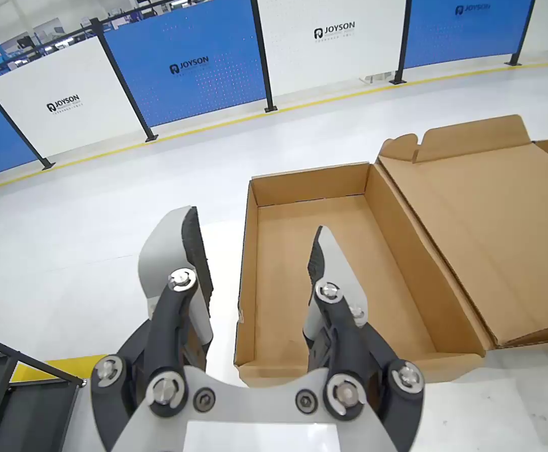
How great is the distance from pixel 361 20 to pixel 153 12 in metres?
1.89

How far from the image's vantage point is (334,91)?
8.725 ft

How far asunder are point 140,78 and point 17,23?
3731mm

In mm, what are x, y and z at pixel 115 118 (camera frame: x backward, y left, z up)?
(-2380, 1673, 1138)

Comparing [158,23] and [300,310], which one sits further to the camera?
[158,23]

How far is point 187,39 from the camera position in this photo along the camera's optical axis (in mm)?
2080

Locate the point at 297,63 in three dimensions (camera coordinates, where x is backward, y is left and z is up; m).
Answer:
(-2.384, -0.235, 1.597)

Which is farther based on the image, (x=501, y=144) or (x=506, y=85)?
(x=506, y=85)

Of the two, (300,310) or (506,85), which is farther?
(506,85)

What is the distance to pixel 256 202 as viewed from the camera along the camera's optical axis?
1.471ft

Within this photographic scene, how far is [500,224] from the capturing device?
0.31 meters

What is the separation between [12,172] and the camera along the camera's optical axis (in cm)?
252.2

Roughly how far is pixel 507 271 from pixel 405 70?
10.783 ft

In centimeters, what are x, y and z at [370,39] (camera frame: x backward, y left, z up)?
(-232.4, -93.0, 178.7)

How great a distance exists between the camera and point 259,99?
8.362 ft

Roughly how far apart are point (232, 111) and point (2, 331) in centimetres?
265.3

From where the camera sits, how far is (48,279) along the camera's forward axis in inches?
50.84

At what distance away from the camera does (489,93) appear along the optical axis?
7.205 feet

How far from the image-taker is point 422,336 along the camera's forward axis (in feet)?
0.93

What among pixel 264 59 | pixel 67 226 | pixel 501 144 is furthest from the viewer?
pixel 264 59

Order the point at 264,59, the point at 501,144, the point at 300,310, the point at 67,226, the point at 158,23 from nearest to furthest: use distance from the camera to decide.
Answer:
the point at 300,310 < the point at 501,144 < the point at 67,226 < the point at 158,23 < the point at 264,59

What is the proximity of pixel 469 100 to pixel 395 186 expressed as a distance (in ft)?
8.39

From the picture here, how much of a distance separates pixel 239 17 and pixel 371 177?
2.44 meters
